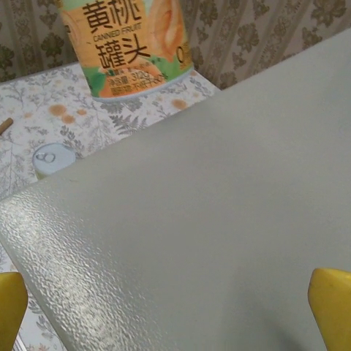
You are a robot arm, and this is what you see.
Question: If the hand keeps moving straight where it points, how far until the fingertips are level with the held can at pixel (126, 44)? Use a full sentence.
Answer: In the pointing direction, the distance still to close between the jaws and the held can at pixel (126, 44) is 10.1 cm.

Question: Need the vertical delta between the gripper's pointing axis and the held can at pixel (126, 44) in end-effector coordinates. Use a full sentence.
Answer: In the gripper's frame, the held can at pixel (126, 44) sits relative to its pointing line, up or down, at 7.1 cm up.

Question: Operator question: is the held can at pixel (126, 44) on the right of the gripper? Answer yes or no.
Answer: No.

